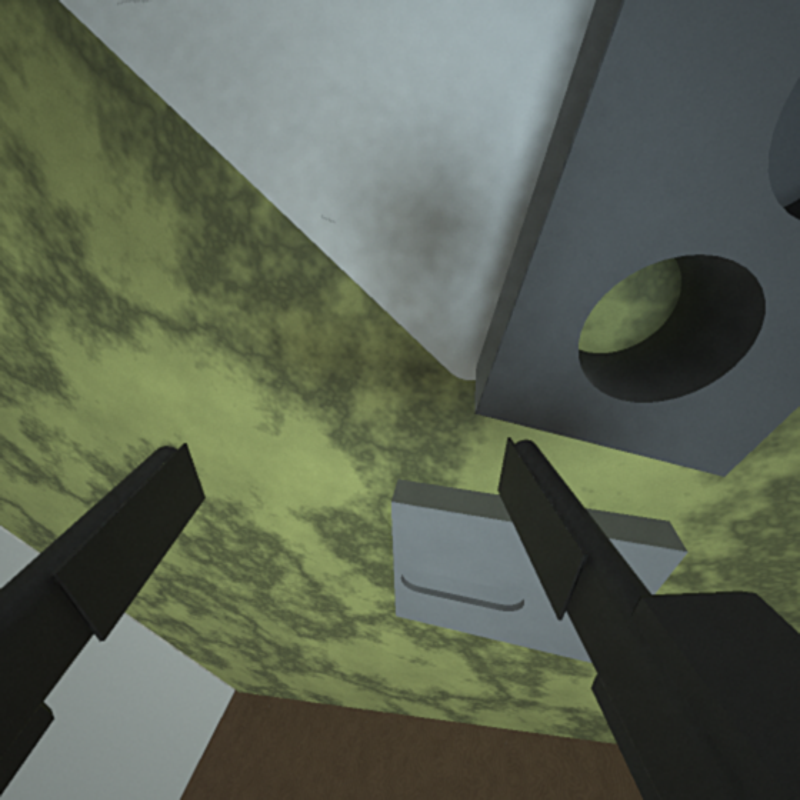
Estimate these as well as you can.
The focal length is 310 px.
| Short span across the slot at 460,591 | 3 cm |
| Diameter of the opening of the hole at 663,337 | 4 cm |
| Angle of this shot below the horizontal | 56° |
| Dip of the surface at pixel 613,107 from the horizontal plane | 0° |
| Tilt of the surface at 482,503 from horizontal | 90° |
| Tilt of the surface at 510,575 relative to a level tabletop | 0° |
